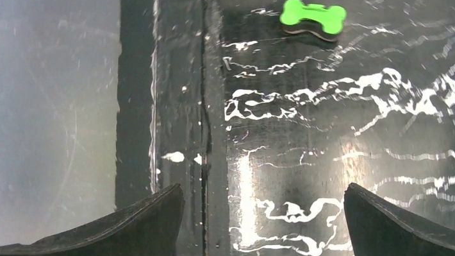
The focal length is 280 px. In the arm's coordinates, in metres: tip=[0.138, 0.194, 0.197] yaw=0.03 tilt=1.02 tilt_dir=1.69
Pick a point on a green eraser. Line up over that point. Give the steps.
Green eraser: at (300, 13)
Where the gripper would land: (278, 188)
Error right in the image ≈ 0.031 m
Error up in the image ≈ 0.207 m
Image right, in the arm's axes = (cos(yaw), sin(yaw)) = (cos(0.03), sin(0.03)) = (1.000, 0.030)
Image up, in the arm's axes = (-sin(yaw), cos(yaw)) = (-0.030, 1.000)
Move = error right × image right + error up × image up = 0.031 × (1.000, 0.030) + 0.207 × (-0.030, 1.000) = (0.025, 0.208) m
Target = tip + move = (0.138, 0.194) + (0.025, 0.208) = (0.163, 0.402) m
Length of the move = √(0.025² + 0.208²) = 0.209 m
Lined up to begin with (within 0.02 m)? 0.209 ≥ 0.02, so no
